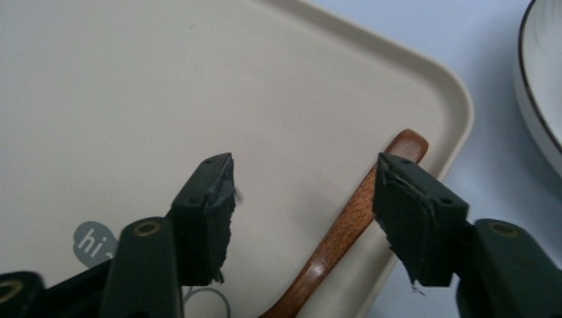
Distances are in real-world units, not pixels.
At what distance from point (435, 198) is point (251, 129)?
10.9 cm

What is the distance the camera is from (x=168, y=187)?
15.0 centimetres

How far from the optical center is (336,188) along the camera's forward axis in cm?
14.3

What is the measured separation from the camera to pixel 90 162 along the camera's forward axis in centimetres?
15.9

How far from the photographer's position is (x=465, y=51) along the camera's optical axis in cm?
17.5

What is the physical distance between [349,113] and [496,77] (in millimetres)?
91

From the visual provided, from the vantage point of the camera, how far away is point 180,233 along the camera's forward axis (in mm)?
68

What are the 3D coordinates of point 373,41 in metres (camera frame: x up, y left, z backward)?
(0.069, -0.055, -0.170)

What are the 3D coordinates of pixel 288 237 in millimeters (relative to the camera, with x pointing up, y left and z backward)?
(-37, -4, -135)

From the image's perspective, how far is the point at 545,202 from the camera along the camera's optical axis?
0.14m

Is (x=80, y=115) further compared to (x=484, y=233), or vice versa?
(x=80, y=115)

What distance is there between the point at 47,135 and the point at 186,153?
0.09 m

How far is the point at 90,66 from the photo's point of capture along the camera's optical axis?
18.8 cm

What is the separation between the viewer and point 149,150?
0.524ft

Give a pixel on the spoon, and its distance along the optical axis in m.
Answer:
(351, 225), 0.130 m

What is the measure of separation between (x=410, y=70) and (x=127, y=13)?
0.642 feet

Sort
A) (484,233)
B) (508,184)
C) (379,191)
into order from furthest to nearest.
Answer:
1. (508,184)
2. (379,191)
3. (484,233)

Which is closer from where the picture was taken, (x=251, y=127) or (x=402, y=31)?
(x=251, y=127)
